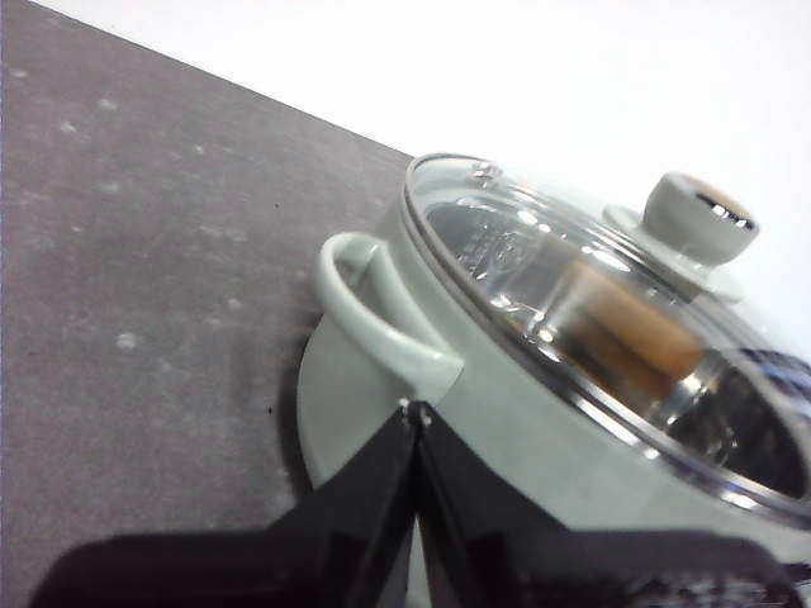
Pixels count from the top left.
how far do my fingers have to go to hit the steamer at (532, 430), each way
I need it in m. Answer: 0.037 to the right, 0.028 down, 0.040 forward
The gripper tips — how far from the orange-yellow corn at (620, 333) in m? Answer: 0.218
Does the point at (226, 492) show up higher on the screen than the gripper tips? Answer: no
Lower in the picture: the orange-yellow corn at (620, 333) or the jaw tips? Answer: the jaw tips
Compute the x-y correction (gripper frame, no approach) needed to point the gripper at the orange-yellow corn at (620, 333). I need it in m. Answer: 0.113 to the right, 0.055 down
